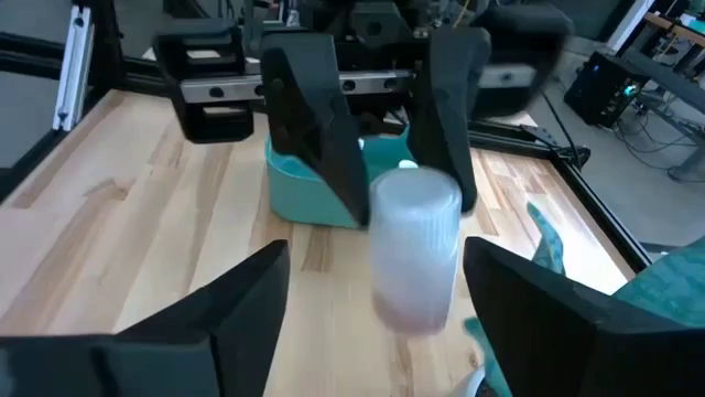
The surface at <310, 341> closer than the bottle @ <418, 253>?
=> No
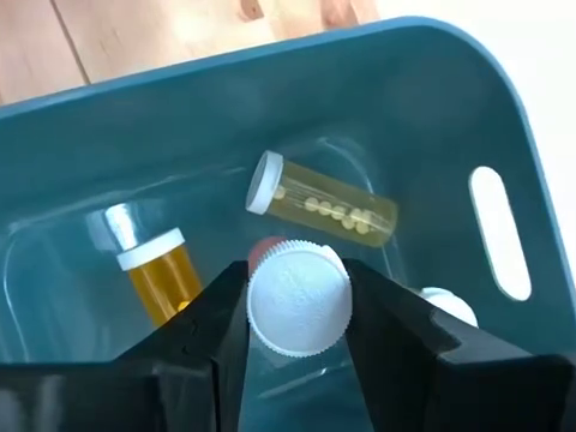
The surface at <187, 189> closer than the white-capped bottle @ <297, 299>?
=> No
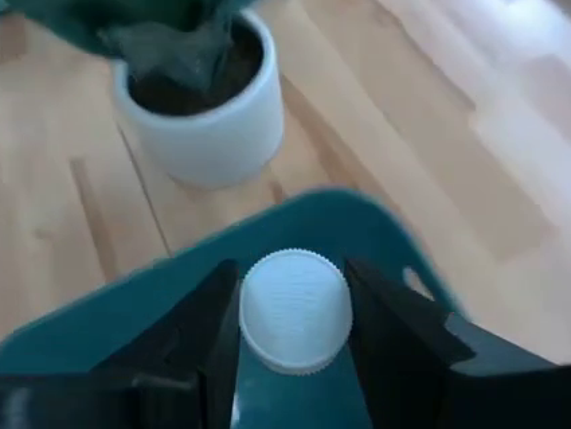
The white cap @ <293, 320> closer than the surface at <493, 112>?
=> Yes
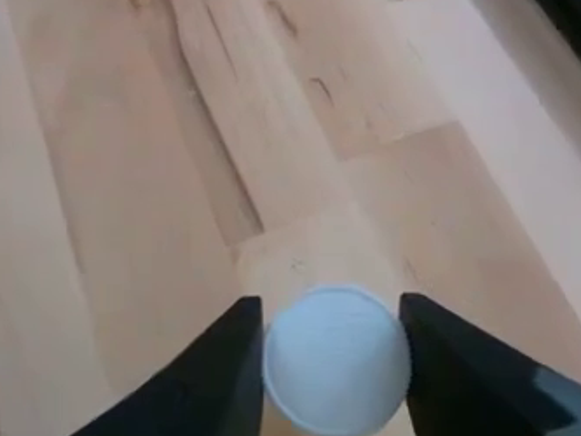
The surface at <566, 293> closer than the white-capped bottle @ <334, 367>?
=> No
